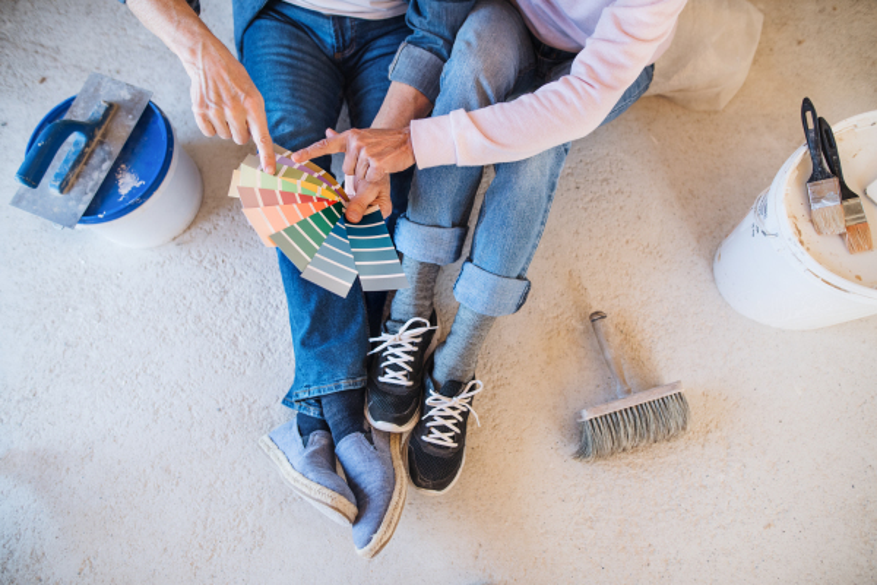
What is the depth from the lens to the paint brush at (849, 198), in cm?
77.8
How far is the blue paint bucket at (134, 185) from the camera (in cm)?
85.9
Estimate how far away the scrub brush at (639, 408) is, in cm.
87.6
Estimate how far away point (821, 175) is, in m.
0.775
